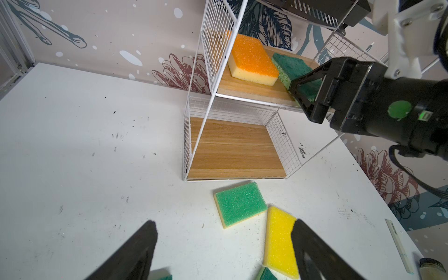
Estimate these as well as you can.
Query: Swiping the hidden dark green sponge seen at (291, 66) toward the gripper: right or left, from the camera's view?
Result: left
Query: Reading the picture downward from its upper edge, which comes last, the hidden dark green sponge seen at (291, 66) or the lighter green sponge seen at (240, 201)?
Result: the lighter green sponge
